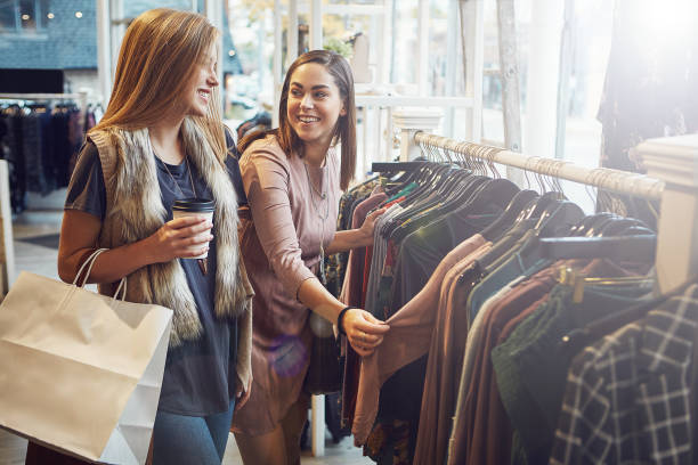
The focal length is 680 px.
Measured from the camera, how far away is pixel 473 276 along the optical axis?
1.31 m

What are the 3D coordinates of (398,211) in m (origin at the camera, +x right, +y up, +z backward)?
(0.13, 0.05, -1.74)

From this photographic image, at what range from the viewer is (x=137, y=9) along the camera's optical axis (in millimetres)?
8273

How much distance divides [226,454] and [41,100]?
21.9 ft

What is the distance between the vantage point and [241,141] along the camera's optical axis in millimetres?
2018

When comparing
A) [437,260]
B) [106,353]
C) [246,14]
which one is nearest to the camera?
[106,353]

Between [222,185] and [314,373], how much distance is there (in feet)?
2.22

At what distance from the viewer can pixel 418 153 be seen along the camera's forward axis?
2295mm

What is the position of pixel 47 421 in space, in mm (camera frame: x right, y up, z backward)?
(-574, -359, -1301)

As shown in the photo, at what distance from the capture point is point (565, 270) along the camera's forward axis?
1.05m

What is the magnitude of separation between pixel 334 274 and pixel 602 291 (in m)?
1.45

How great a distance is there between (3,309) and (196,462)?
0.50m

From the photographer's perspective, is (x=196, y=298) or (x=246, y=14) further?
(x=246, y=14)

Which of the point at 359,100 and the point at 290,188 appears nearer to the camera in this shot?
the point at 290,188

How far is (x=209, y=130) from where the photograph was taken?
64.6 inches

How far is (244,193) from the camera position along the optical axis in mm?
1762

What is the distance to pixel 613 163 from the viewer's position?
6.55 feet

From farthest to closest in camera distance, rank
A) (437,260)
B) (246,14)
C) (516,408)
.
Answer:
(246,14) > (437,260) > (516,408)

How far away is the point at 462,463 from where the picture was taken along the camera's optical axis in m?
1.26

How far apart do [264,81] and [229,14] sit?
1.32 m

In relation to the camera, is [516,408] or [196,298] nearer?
[516,408]

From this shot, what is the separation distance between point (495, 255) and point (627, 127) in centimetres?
88

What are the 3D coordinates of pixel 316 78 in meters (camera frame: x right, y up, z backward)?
(-0.09, 0.43, -1.90)
